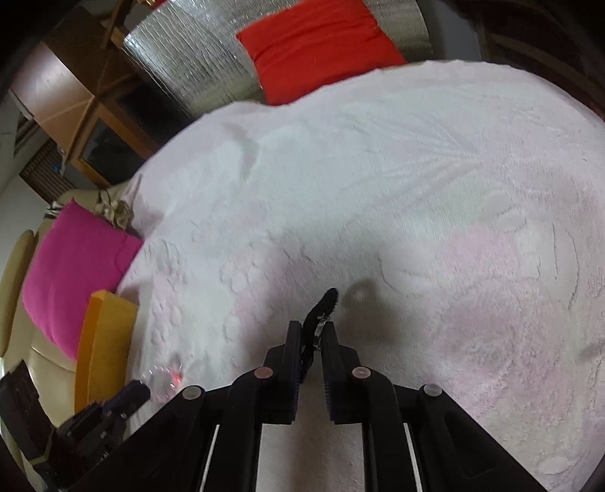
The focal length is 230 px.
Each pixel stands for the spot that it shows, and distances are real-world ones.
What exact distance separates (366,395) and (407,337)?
66 mm

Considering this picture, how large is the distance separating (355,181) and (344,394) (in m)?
0.175

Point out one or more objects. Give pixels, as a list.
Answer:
- black bracelet (321, 309)

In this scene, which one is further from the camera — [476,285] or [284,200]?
[284,200]

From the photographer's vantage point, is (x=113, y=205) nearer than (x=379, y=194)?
No

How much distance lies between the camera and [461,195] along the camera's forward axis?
0.137m

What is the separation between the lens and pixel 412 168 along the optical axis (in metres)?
0.171

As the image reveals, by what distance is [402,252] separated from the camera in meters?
0.141

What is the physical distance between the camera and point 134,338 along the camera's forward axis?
26.4 centimetres

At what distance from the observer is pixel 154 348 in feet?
0.754

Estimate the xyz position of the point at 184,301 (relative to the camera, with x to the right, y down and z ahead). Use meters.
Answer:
(-0.139, 0.041, 0.238)

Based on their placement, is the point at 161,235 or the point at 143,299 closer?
the point at 143,299

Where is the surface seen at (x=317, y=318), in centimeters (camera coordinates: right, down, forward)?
(0.7, 3.0, 13.1)

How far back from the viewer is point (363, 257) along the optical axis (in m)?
0.154

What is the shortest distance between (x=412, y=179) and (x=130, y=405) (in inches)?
12.10

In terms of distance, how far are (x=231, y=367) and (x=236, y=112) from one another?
0.502 metres

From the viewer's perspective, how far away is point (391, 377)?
114 mm

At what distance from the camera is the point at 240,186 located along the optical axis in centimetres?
29.7
